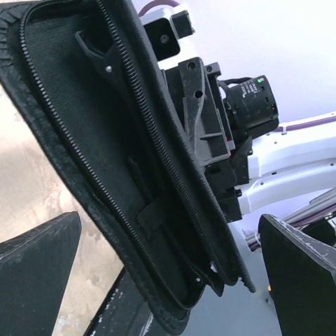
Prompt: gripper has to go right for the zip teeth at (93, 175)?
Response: No.

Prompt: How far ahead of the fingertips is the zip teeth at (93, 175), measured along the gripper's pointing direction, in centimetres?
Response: 0.9 centimetres along the approach axis.

